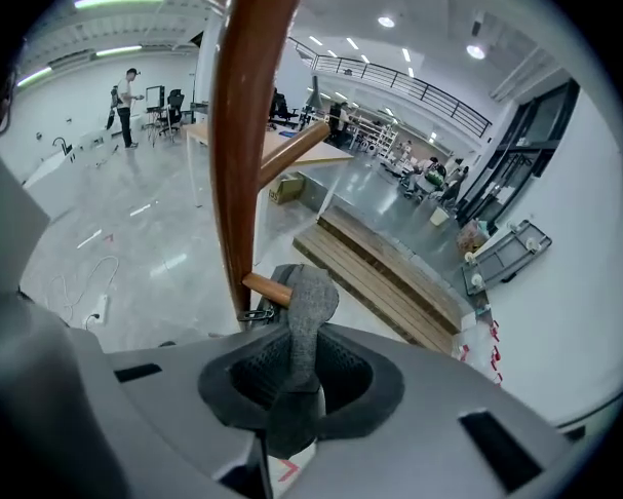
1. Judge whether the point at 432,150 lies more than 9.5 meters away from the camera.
No.
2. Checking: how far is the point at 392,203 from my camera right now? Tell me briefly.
Roughly 2.13 meters.
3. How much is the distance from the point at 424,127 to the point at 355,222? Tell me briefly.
Estimated: 5.98 meters.
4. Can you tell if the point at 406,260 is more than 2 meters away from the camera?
No.
